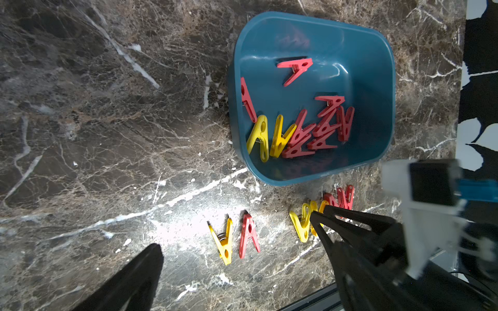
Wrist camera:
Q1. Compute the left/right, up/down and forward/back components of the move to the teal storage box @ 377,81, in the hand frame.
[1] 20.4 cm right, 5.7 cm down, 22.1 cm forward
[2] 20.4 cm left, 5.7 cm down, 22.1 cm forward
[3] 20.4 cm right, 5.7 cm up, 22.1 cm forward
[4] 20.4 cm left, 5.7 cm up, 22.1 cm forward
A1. 3

